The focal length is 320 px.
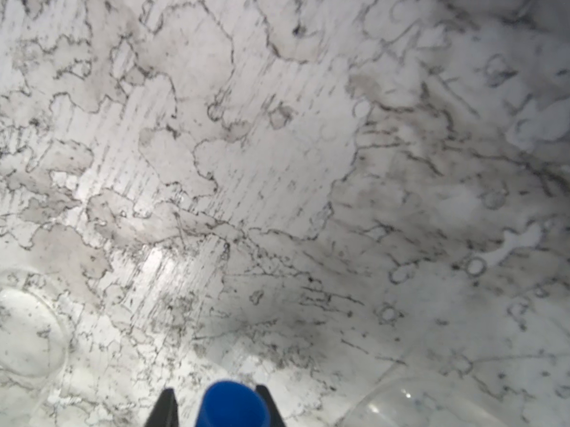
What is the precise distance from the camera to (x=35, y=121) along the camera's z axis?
0.086m

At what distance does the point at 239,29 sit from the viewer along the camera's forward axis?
0.286 ft

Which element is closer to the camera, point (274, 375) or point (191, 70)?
point (191, 70)

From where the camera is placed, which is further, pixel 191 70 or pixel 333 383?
pixel 333 383

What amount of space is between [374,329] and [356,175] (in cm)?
4.7

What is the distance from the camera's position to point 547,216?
10.5 cm

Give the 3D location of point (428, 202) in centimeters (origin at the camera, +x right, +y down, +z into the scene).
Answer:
(3.8, -0.3, 10.2)

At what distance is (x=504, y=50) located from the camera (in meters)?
0.095

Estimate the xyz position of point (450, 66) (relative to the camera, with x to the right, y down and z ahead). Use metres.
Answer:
(0.040, -0.034, 0.095)

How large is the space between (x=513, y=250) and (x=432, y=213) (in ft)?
0.079

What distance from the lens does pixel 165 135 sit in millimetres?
91

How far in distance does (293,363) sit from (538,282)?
73 mm

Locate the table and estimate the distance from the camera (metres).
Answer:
[258,149], 0.094 metres

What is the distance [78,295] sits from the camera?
0.327 feet

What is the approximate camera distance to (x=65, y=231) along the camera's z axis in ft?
0.310

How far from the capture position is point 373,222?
0.335 ft

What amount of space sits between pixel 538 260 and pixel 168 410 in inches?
4.28
